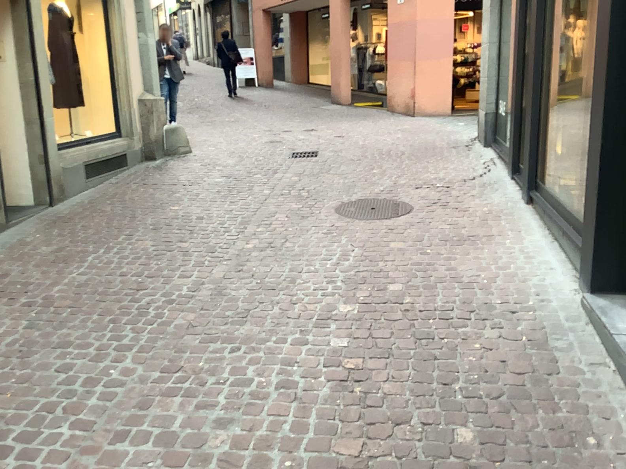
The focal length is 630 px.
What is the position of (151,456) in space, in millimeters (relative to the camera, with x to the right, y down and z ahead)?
(-626, 863, 2442)

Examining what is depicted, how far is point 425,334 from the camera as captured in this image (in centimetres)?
330

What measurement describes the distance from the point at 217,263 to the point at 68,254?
1.24 meters

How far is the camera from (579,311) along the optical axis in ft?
11.3

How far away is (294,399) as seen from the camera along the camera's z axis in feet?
9.13

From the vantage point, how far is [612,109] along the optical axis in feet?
10.6

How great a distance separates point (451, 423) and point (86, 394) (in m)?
1.63

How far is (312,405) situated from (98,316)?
161cm

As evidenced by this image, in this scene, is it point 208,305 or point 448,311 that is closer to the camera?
point 448,311

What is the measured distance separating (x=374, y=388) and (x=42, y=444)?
1.42m

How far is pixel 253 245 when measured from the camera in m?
4.86

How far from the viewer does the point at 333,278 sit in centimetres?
413

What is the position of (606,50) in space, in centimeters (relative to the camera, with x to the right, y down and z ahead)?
(147, -93, 319)

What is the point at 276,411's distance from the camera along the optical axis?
2.70 meters

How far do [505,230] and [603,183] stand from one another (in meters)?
1.50

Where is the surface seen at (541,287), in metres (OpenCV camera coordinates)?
(1.34, 0.31, 3.76)

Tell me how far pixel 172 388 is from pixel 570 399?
1742 mm

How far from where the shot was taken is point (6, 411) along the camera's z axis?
9.00ft

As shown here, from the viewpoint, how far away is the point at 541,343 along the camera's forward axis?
313 cm
